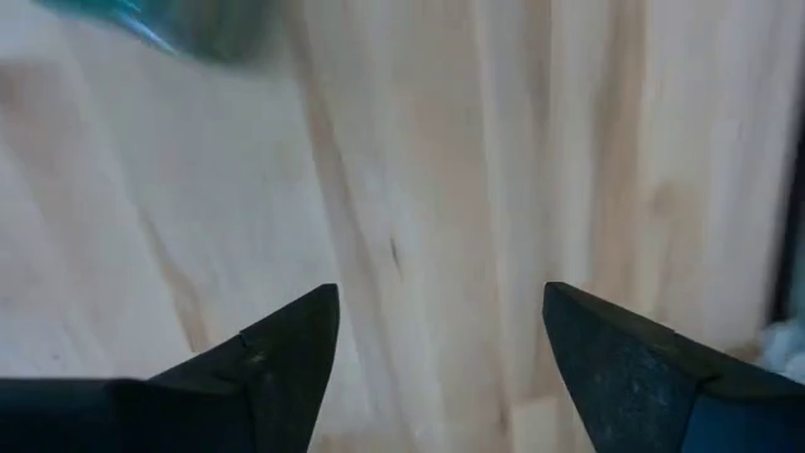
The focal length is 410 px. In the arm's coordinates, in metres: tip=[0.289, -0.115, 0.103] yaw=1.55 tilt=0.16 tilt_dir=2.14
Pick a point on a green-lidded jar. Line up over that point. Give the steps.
Green-lidded jar: pixel (208, 29)
Going straight down, the gripper lands at: (397, 213)
Gap right in the picture ≈ -0.083 m
Gap up in the picture ≈ 0.086 m
Picture right, in the arm's axes = (cos(yaw), sin(yaw)) = (cos(1.55), sin(1.55)) = (0.021, 1.000)
Picture up, in the arm's axes = (-sin(yaw), cos(yaw)) = (-1.000, 0.021)
Move = gap right × picture right + gap up × picture up = -0.083 × (0.021, 1.000) + 0.086 × (-1.000, 0.021) = (-0.088, -0.081) m
New position = tip + move = (0.289, -0.115) + (-0.088, -0.081) = (0.201, -0.196) m
Length of the move = √((-0.088)² + (-0.081)²) = 0.120 m
Lined up before the move (within 0.02 m)? 0.120 ≥ 0.02, so no
